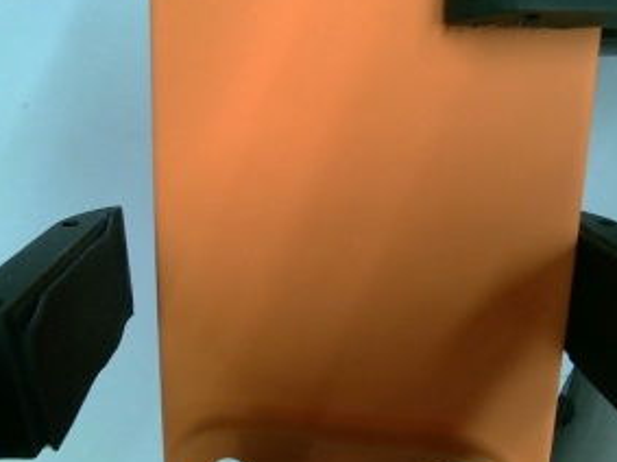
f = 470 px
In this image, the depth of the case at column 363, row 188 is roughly 8.3 centimetres.
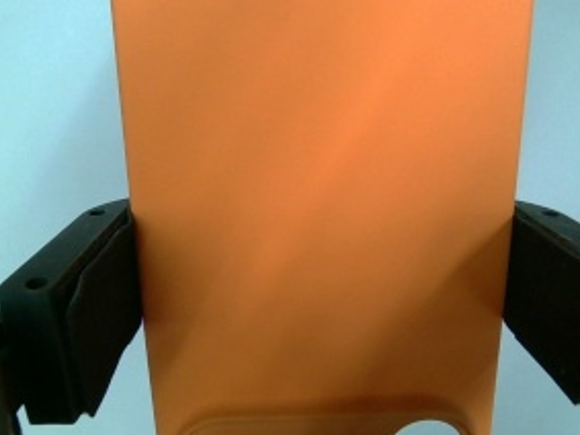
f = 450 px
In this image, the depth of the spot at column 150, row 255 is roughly 8.7 centimetres.
